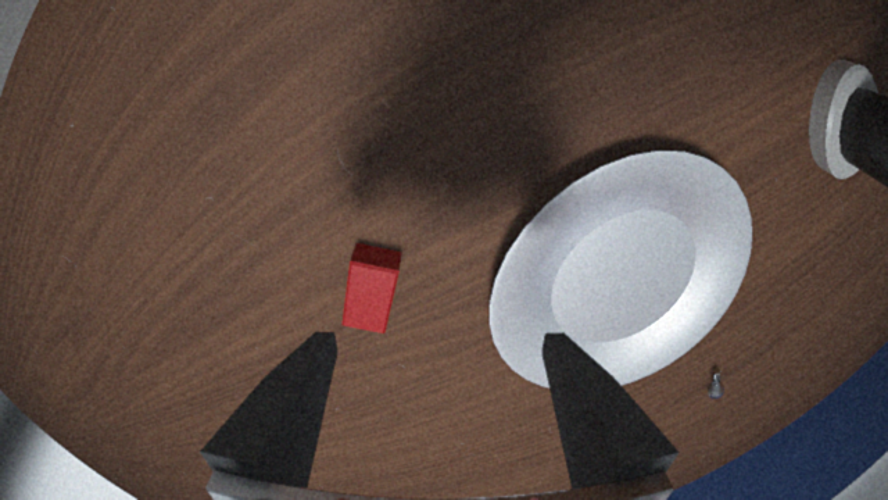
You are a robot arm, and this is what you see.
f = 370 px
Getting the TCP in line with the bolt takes 0.281 meters right and 0.165 meters down.
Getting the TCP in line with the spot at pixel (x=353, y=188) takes 0.045 meters left and 0.035 meters up.
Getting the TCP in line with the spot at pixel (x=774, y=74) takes 0.205 meters right and 0.121 meters up.
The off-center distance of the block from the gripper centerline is 0.037 meters left.
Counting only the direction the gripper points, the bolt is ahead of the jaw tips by 0.109 meters.
